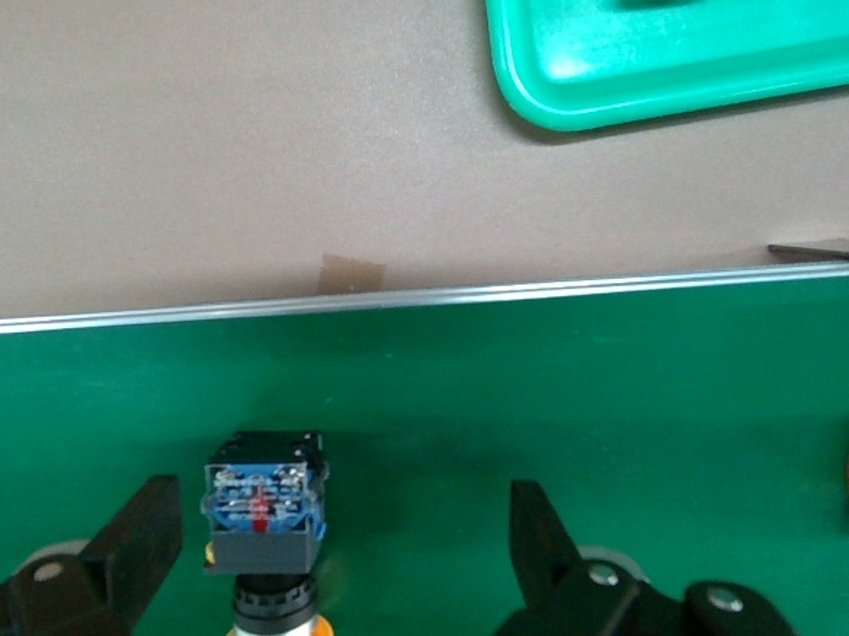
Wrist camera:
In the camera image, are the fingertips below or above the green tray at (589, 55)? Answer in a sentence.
The fingertips appear below the green tray at (589, 55) in the camera image.
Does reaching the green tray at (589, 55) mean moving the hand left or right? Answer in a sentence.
To grasp the green tray at (589, 55), the jaws have to slide right.
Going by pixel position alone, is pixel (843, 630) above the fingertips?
No.
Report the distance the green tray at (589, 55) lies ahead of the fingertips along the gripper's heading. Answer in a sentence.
Projected onto the approach axis, the distance from the fingertips to the green tray at (589, 55) comes to 9.3 cm.
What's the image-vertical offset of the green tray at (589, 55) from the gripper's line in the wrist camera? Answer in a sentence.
The vertical component of the green tray at (589, 55)'s offset from the gripper axis, in the wrist image, is 15.0 cm up.
